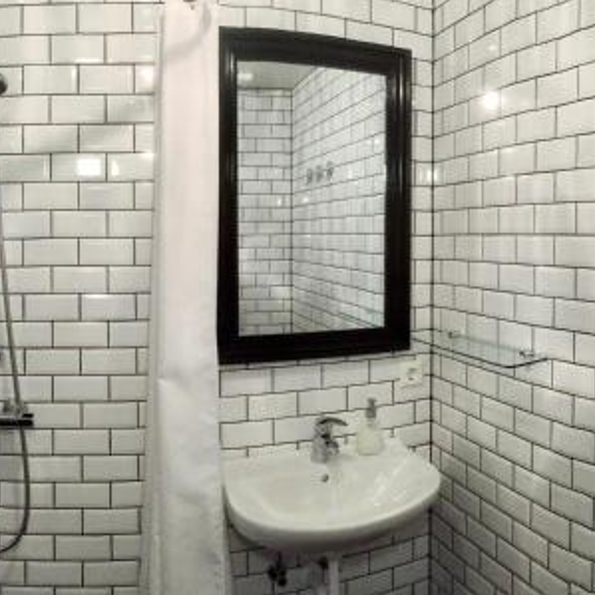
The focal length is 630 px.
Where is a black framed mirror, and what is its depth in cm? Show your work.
Position in the image: (313, 196)
Opposite edges: (313, 36), (313, 355)
Size in the image = 355 − 36 = 319 px
Physical size ≈ 91.3 cm
Distance = focal length × physical size ÷ size in the image = 630 × 91.3 ÷ 319 = 180.3 cm
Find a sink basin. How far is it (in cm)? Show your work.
Position in the image: (327, 498)
Opposite edges: (227, 506), (438, 484)
Size in the image = √((438 − 227)² + (506 − 484)²) = 212 px
Physical size ≈ 55.7 cm
Distance = focal length × physical size ÷ size in the image = 630 × 55.7 ÷ 212 = 165.5 cm
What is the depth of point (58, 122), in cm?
160.6
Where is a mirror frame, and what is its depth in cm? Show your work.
Position in the image: (396, 196)
Opposite edges: (317, 36), (317, 355)
Size in the image = 355 − 36 = 319 px
Physical size ≈ 89.6 cm
Distance = focal length × physical size ÷ size in the image = 630 × 89.6 ÷ 319 = 177.0 cm
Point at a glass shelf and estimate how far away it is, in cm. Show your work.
Position in the image: (486, 351)
Opposite edges: (434, 339), (548, 359)
Size in the image = √((548 − 434)² + (359 − 339)²) = 116 px
Physical size ≈ 30.0 cm
Distance = focal length × physical size ÷ size in the image = 630 × 30.0 ÷ 116 = 162.9 cm
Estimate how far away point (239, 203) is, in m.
1.706
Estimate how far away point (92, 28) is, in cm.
159.9
